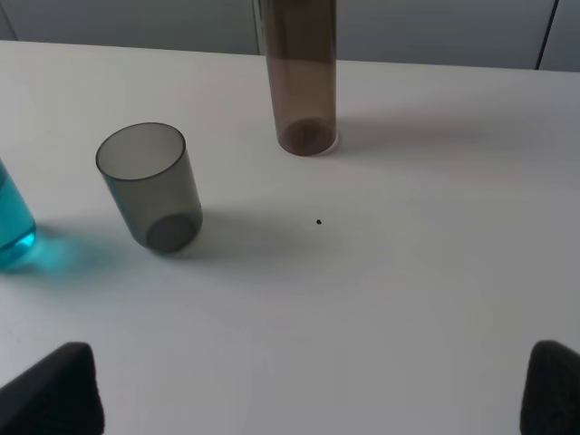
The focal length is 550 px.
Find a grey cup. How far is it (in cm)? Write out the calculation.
Location: (153, 186)
Edges: (127, 127), (188, 244)
Size in the image = √((188 − 127)² + (244 − 127)²) = 132 px
Actual size ≈ 9.7 cm
Distance from the camera = focal length × actual size / size in the image = 550 × 9.7 / 132 = 40.4 cm
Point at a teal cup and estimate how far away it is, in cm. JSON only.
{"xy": [10, 227], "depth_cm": 40.9}
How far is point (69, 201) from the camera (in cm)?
46.5
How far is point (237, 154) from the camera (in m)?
0.497
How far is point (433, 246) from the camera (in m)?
0.408
